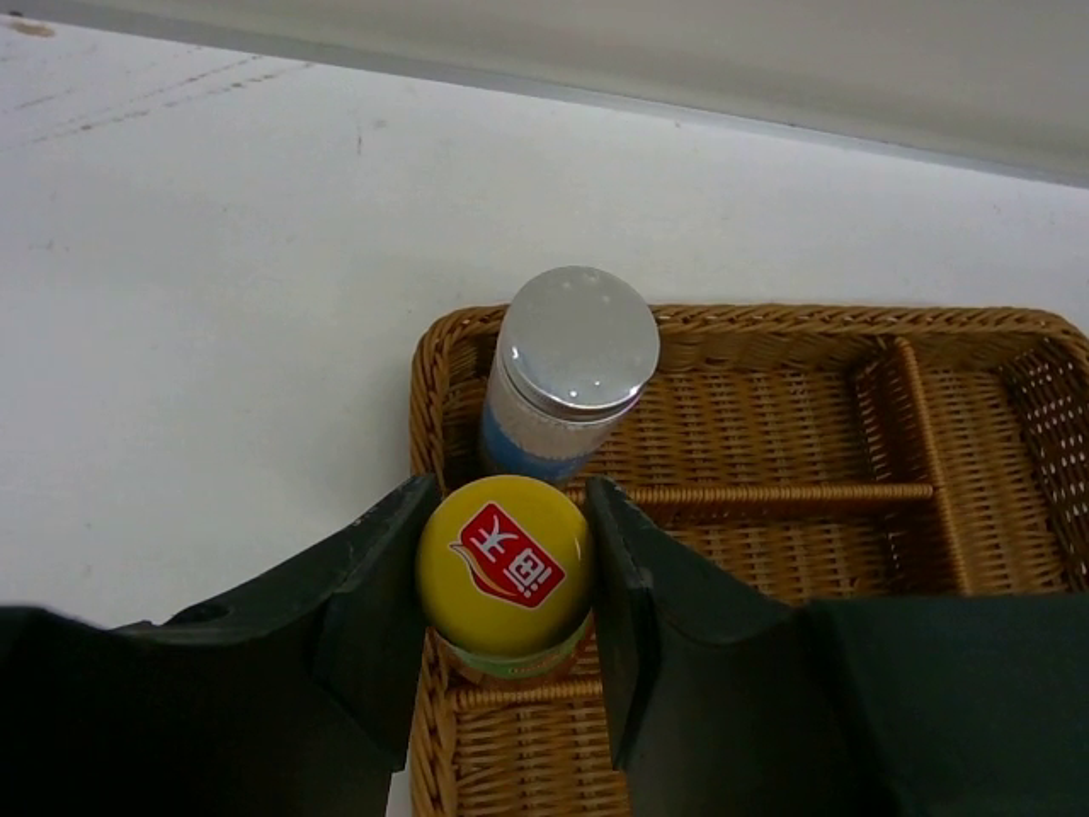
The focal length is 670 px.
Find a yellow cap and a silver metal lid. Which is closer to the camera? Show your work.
Yellow cap: at (504, 560), depth ≈ 11.6 cm
Silver metal lid: at (575, 349), depth ≈ 23.7 cm
Compare the depths: 11.6 < 23.7
Closer to the camera: yellow cap
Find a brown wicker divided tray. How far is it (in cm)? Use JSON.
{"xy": [834, 451], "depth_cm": 40.1}
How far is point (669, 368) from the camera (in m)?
0.399
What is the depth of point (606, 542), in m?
0.105
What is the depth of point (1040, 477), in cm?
40.5
